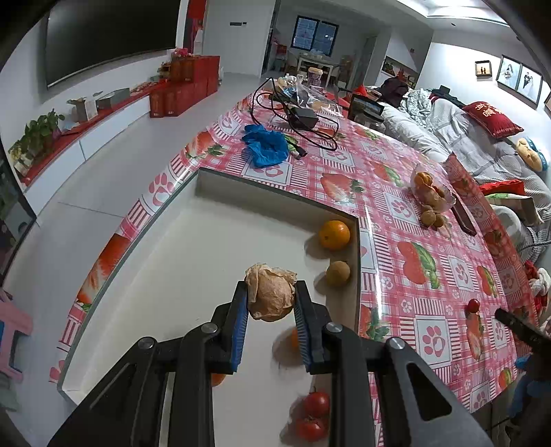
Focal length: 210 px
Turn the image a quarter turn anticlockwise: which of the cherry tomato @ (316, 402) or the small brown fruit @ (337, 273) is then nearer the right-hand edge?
the cherry tomato
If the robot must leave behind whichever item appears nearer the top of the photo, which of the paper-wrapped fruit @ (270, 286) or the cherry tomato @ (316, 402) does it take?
the cherry tomato
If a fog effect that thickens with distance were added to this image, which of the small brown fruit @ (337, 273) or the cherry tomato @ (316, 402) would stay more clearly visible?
the cherry tomato
